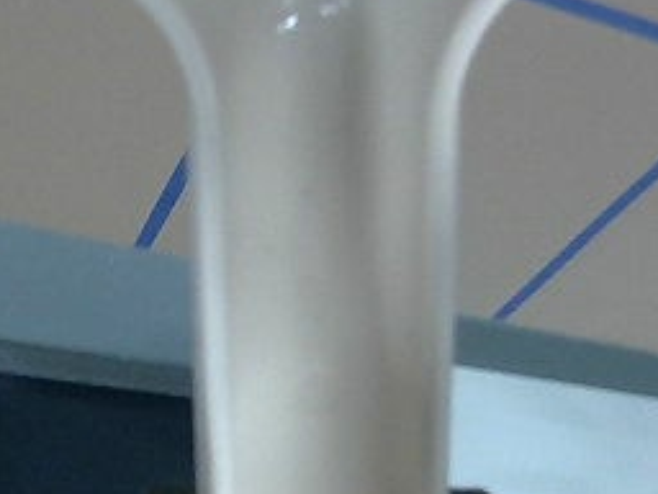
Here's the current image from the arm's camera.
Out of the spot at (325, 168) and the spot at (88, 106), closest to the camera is the spot at (325, 168).
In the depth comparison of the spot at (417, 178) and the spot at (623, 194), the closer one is the spot at (417, 178).
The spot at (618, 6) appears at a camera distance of 21.0 in.
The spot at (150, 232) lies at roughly 24.3 in from the camera.
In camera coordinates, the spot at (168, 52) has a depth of 20.5 in.
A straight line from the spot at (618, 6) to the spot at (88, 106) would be 9.4 in long.
